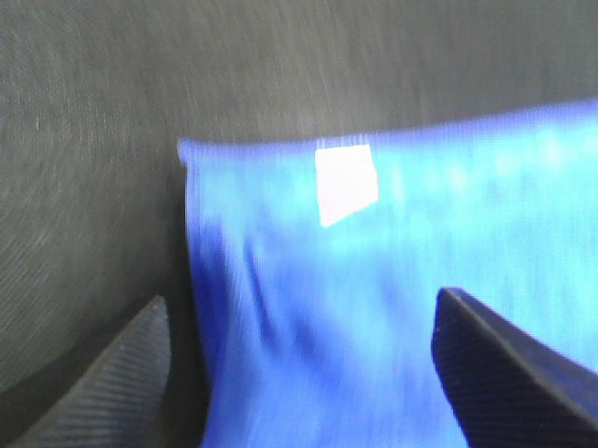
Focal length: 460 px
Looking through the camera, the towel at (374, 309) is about 0.182m away.
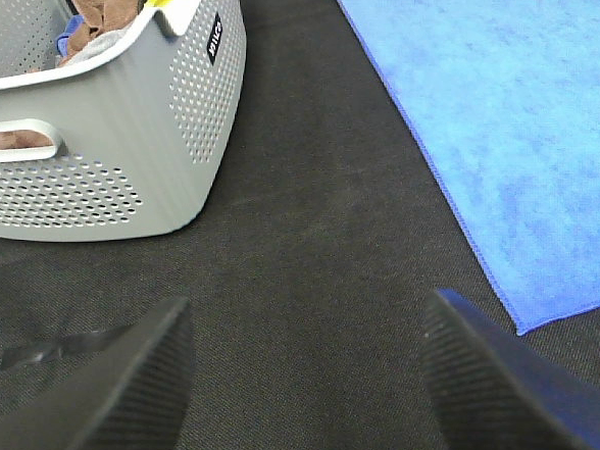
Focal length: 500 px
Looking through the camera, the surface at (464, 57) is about 0.551m away.
